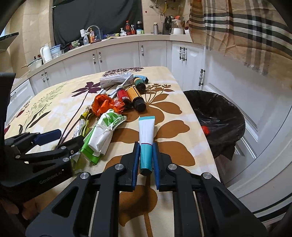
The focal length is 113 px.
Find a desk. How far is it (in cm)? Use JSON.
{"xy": [175, 113], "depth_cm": 19.5}
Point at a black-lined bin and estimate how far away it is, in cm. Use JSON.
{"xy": [215, 116], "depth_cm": 41.3}
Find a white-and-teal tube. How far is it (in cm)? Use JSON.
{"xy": [146, 135], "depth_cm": 13.0}
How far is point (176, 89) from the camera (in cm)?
26.4
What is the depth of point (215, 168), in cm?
10.9
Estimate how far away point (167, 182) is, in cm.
6.4
